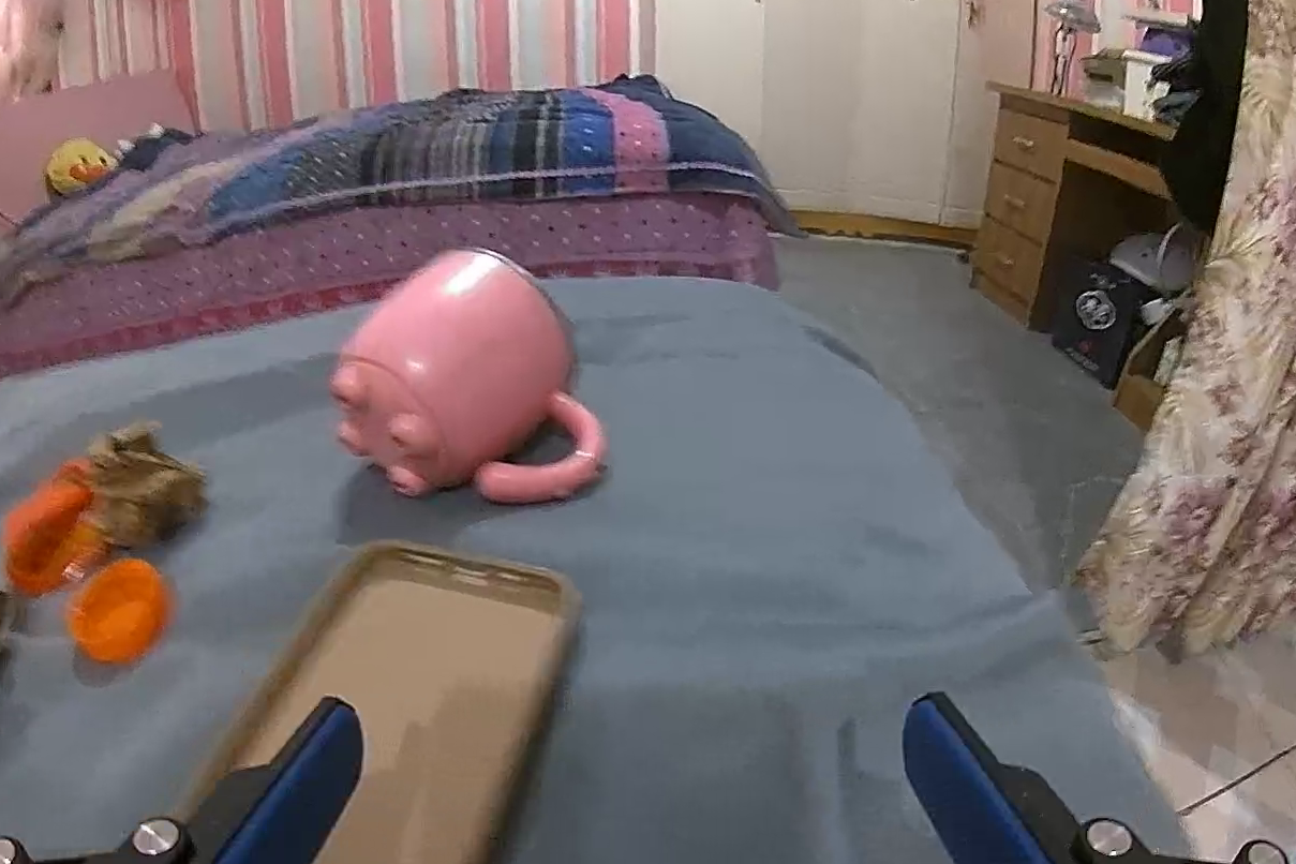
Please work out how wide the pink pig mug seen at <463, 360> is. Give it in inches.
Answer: 3.7
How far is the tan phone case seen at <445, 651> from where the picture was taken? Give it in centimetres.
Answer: 17.4
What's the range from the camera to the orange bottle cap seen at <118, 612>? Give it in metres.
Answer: 0.177
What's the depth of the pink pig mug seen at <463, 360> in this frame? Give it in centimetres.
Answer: 21.3
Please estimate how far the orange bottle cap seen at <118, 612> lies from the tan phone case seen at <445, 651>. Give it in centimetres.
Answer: 12.7
